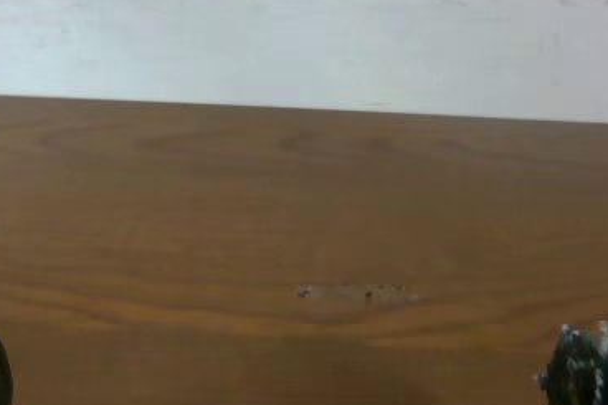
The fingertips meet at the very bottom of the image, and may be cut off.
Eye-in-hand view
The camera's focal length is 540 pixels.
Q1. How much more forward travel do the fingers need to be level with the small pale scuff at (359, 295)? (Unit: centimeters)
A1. 22.4

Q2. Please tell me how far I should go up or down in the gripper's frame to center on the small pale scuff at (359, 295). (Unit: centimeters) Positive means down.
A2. 13.5

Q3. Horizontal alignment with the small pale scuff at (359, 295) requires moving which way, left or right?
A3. right

